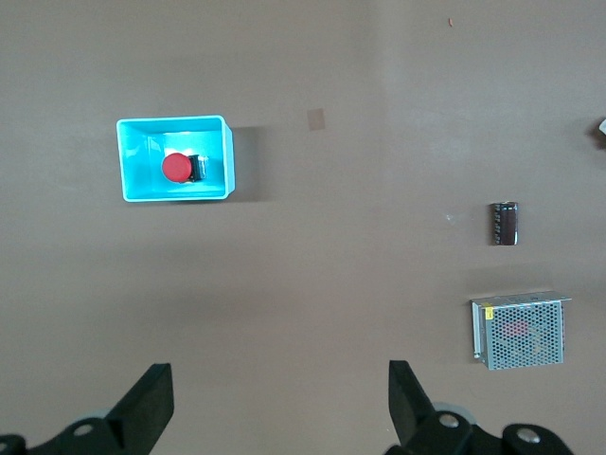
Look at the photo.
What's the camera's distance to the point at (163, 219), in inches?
Approximately 22.2 inches.
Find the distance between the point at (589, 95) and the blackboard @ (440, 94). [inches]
No blackboard in this image.
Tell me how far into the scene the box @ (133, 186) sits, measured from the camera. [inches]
Approximately 20.1 inches.
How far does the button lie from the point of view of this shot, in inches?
Approximately 18.8 inches.
